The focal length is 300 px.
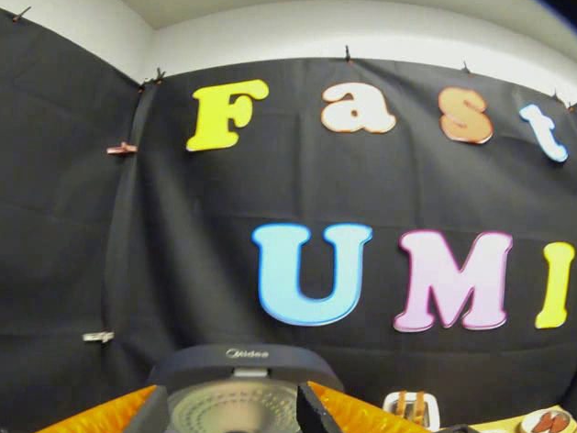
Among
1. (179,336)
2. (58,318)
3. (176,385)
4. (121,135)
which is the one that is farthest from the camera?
(121,135)

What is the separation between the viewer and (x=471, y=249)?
2.330 ft

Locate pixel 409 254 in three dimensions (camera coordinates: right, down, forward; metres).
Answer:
(0.333, 0.105, 0.744)

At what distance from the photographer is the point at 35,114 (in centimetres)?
56.2

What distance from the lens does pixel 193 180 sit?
935mm

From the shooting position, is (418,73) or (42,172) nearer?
(42,172)

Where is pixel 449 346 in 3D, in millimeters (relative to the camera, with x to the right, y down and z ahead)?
(466, 371, 642)

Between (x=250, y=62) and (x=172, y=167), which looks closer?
(x=172, y=167)

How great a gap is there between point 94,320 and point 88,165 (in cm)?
57.6

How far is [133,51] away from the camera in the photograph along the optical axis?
3.733ft

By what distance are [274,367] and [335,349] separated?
0.554m

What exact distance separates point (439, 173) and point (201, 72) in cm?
102.8

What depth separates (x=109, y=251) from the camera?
82.3 cm

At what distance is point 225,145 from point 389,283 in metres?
0.702

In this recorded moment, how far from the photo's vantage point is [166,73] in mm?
1151

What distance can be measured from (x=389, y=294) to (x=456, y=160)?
510 millimetres

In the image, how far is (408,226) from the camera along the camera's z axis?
0.768m

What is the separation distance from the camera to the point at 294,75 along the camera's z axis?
1.008 meters

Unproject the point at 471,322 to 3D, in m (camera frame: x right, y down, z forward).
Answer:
(0.527, 0.299, 0.649)

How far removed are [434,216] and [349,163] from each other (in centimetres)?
30.0

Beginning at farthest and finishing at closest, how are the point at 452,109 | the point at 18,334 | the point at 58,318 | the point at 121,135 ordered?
the point at 121,135
the point at 452,109
the point at 58,318
the point at 18,334

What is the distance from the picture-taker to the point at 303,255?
0.794m

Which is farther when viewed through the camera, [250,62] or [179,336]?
[250,62]
